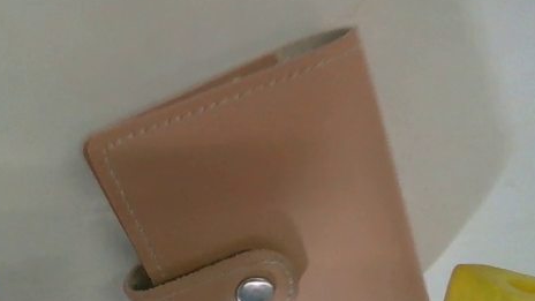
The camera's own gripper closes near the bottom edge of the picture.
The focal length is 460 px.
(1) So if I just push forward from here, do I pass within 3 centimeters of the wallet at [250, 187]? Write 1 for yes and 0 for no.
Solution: 1
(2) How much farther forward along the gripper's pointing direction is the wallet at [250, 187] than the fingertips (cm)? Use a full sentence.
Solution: The approach-axis offset between the TCP and the wallet at [250, 187] is 2 centimeters.
